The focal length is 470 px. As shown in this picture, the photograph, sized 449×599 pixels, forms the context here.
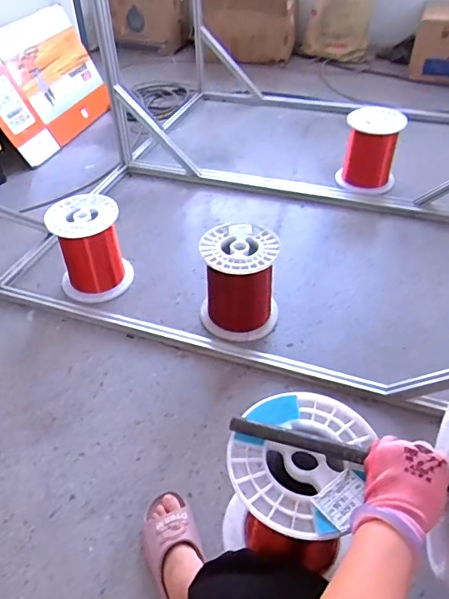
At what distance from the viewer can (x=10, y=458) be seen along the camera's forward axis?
980mm

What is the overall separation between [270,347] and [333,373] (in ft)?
0.56

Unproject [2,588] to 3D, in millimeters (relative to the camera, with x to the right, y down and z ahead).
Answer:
(-392, 511, 806)

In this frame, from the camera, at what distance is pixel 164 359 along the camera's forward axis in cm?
117.2

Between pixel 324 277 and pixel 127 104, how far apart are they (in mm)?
962

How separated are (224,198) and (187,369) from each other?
799 mm

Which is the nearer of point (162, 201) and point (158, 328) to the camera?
point (158, 328)

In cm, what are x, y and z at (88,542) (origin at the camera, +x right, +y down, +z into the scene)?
(-25.2, 45.3, 86.1)

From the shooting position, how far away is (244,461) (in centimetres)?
52.4

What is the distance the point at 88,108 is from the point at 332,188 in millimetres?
1175

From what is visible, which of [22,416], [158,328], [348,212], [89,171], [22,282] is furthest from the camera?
[89,171]

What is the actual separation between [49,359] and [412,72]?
2338 millimetres

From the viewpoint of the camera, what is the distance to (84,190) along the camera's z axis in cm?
177.6

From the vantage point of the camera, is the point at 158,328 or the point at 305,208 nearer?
the point at 158,328

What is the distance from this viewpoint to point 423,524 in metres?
0.44

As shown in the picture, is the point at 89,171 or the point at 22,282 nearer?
the point at 22,282

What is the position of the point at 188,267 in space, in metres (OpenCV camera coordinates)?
(-0.109, -0.097, 1.441)

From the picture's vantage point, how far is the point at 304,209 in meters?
1.65

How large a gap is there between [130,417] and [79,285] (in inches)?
18.40

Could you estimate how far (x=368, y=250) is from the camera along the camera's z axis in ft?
4.73

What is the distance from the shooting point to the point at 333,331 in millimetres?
1230

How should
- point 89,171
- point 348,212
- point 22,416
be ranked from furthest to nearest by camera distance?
point 89,171
point 348,212
point 22,416

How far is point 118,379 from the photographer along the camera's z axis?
112.6 cm
